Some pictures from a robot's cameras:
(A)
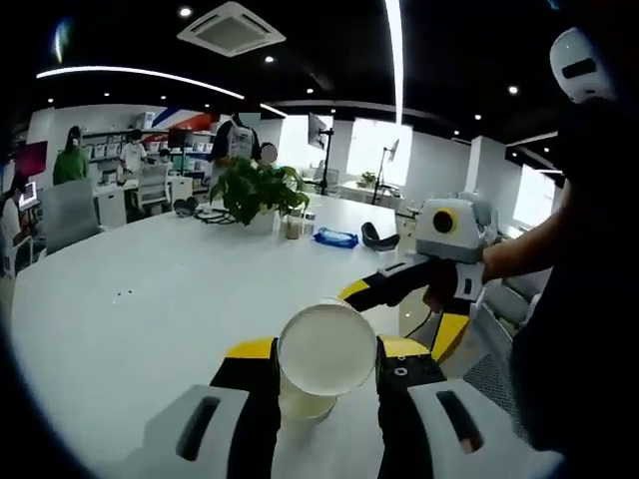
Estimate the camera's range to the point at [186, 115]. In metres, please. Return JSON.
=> {"result_m": 4.101}
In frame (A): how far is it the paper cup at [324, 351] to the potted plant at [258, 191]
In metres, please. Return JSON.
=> {"result_m": 0.683}
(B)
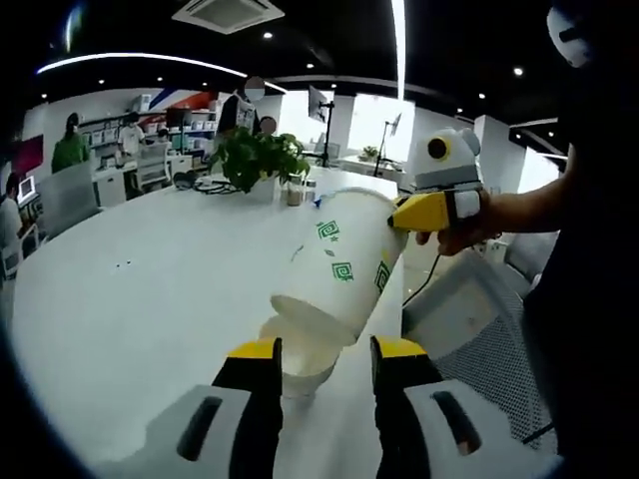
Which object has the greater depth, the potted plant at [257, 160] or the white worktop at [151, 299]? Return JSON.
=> {"result": "potted plant"}
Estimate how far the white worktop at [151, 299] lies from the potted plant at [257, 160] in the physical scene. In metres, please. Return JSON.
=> {"result_m": 0.554}
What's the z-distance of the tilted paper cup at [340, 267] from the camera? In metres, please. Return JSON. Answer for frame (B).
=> {"result_m": 0.125}
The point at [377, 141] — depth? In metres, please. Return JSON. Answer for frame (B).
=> {"result_m": 4.956}
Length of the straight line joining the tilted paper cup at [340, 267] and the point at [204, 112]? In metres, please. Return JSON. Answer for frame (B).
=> {"result_m": 6.190}
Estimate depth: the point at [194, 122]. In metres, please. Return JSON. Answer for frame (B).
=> {"result_m": 4.044}
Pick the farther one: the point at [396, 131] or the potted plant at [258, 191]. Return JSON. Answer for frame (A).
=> {"result": "point at [396, 131]"}
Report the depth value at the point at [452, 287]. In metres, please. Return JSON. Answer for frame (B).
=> {"result_m": 0.302}
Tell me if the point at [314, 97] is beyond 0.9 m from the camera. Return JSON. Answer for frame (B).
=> {"result": true}
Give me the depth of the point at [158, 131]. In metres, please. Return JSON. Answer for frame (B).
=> {"result_m": 3.230}
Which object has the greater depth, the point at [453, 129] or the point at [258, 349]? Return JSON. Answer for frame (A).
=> {"result": "point at [453, 129]"}
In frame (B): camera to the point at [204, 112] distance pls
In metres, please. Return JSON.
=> {"result_m": 4.189}
